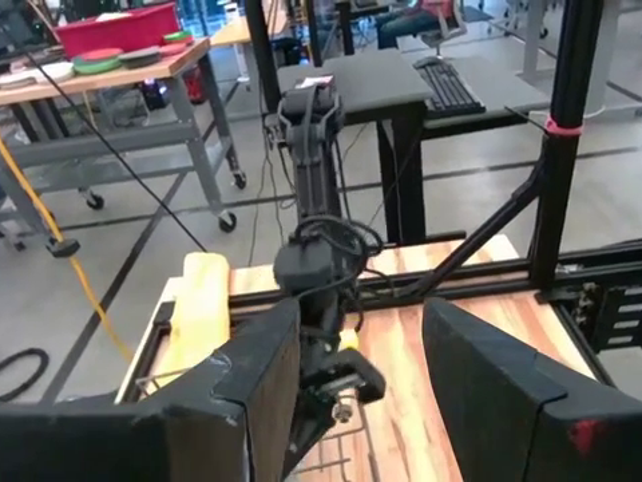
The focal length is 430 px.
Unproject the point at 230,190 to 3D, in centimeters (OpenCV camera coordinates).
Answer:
(-68.4, -38.0, 331.0)

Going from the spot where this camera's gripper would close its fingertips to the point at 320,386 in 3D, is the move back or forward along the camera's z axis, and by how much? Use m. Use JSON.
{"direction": "forward", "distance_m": 0.295}

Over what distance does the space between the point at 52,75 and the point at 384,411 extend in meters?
2.614

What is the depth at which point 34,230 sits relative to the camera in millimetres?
3089

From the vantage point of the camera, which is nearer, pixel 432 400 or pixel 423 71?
pixel 432 400

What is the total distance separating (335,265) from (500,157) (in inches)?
118.87

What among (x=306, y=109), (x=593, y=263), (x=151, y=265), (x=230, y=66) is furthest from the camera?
(x=230, y=66)

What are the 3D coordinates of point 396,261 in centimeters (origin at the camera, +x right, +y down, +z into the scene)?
(16.6, 4.6, 95.0)

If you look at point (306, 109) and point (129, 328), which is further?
point (129, 328)

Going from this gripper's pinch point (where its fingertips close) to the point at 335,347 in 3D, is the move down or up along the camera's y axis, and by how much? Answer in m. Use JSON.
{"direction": "down", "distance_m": 0.090}

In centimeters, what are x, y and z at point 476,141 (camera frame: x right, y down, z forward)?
(124.4, -79.4, 344.5)

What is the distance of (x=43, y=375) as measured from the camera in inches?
79.69

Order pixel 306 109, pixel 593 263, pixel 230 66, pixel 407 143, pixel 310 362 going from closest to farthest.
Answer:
pixel 310 362 < pixel 306 109 < pixel 593 263 < pixel 407 143 < pixel 230 66

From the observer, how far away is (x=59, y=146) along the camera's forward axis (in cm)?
257.1

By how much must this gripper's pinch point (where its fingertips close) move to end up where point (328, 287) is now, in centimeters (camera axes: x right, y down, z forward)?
(-0.4, 2.7, 33.8)

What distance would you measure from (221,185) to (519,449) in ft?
11.385

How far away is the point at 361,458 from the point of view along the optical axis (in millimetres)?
595

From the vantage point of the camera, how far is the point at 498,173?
2932mm

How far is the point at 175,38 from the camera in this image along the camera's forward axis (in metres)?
2.678

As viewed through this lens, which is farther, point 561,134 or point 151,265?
point 151,265

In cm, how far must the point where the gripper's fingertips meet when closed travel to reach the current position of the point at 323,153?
47.0

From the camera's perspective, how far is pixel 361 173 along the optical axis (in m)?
3.123

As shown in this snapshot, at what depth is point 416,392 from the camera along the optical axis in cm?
67.2

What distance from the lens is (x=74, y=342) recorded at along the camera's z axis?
7.222 feet

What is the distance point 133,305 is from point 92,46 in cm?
153.6

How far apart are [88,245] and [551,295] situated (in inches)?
120.06

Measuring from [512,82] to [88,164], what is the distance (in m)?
2.724
